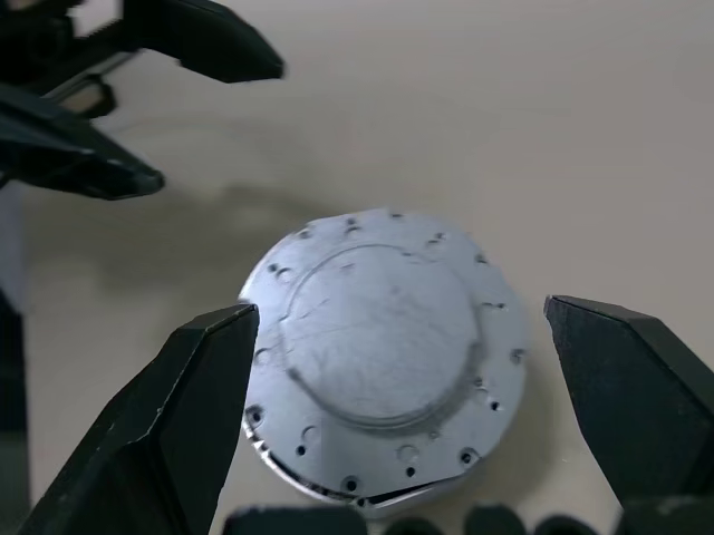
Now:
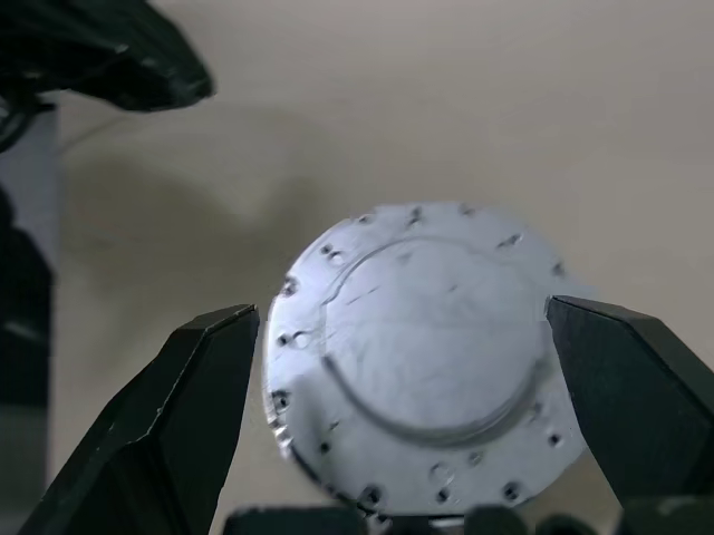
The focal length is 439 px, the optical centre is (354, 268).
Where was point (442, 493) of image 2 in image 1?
[409, 470]
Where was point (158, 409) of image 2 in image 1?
on the gripper
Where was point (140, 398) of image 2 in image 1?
on the gripper
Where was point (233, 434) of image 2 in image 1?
on the gripper
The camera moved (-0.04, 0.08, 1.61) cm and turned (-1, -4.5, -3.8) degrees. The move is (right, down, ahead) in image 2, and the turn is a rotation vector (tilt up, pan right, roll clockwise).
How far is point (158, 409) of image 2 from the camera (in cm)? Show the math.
In image 1: it moves with the camera, so can't triangulate
Depth ≈ 6.0 cm
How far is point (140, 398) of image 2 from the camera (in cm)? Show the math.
In image 1: it moves with the camera, so can't triangulate
Depth ≈ 6.2 cm
